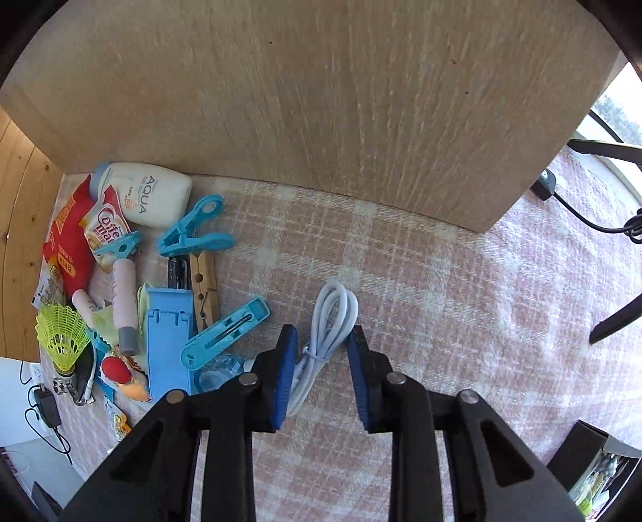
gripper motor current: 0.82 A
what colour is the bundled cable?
white
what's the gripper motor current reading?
0.82 A
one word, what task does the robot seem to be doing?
Sorting
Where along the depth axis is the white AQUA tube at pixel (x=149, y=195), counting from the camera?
Somewhere near 134 mm.
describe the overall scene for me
A black gripper with blue inner pads is reaching over a checked cloth, with a bundled white cable between its jaws. To the left is a pile of mixed small items, including blue clips, a white bottle and a red packet. A large wood-grain panel fills the top of the view, and there's a black box at the lower right.
